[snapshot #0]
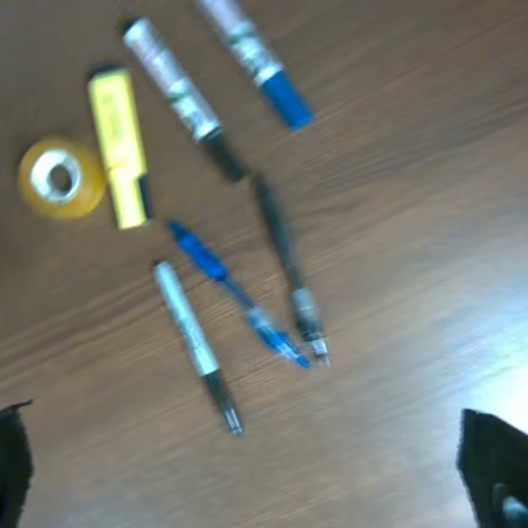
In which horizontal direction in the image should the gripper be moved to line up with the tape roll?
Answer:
left
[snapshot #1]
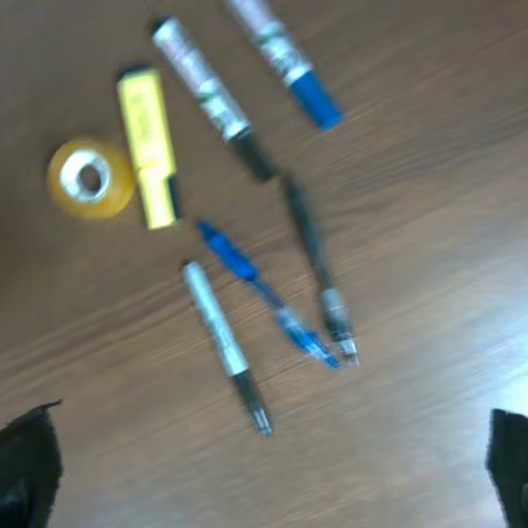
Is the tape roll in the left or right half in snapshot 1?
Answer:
left
